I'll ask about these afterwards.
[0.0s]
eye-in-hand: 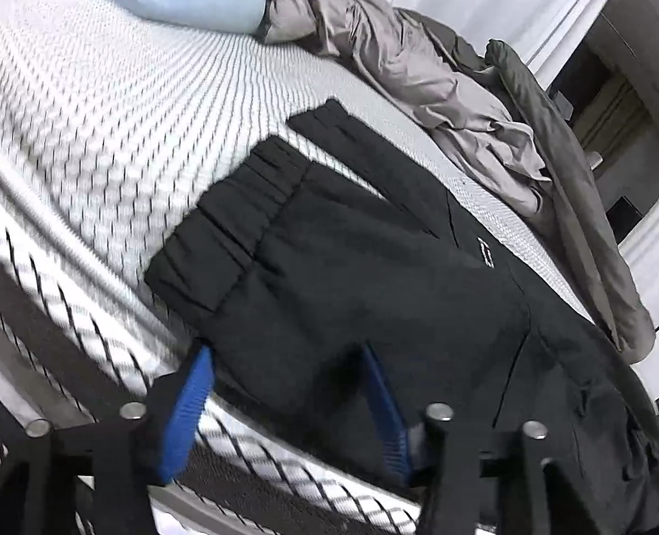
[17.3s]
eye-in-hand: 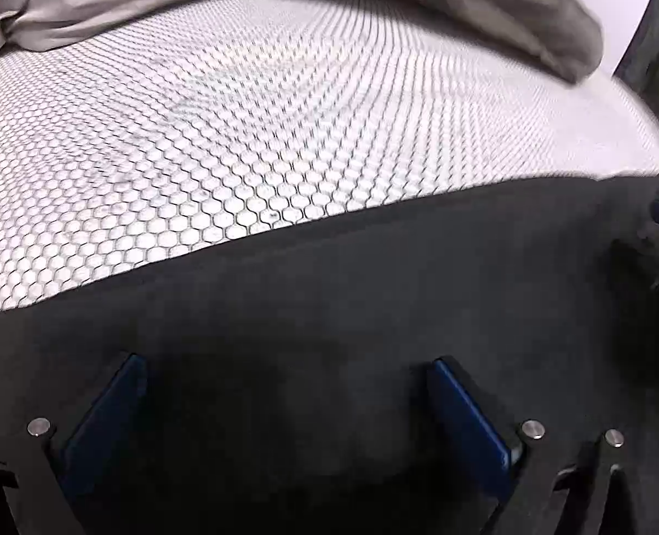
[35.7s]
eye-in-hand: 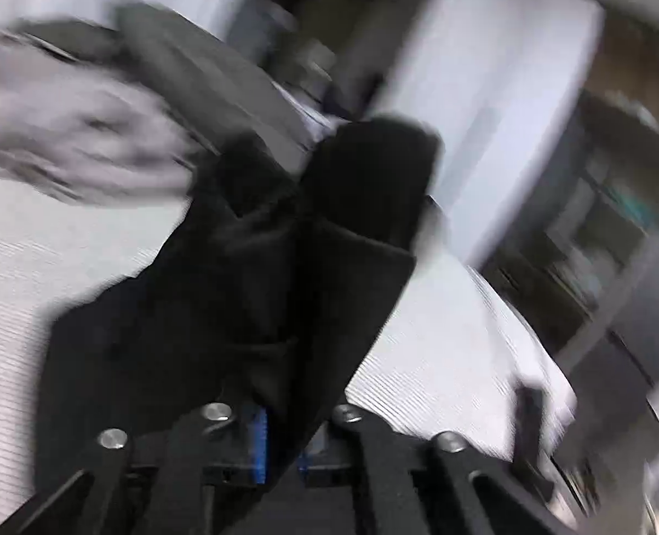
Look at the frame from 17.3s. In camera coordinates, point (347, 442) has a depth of 0.111m.
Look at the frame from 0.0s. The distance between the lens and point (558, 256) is 0.851m.
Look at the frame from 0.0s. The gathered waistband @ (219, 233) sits 0.147m from the camera.
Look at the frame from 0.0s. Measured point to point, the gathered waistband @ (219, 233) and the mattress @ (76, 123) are 0.122m apart.
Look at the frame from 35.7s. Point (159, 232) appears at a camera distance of 0.564m.
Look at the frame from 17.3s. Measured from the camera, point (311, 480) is 0.102m away.
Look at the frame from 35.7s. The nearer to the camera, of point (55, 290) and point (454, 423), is point (55, 290).
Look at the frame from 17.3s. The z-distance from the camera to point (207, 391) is 0.111m.
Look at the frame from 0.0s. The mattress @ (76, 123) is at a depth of 0.148m.
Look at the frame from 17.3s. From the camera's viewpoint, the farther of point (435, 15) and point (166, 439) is point (435, 15).
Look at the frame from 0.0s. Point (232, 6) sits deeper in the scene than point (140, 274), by 0.321m.
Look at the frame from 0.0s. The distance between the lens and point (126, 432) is 0.063m.
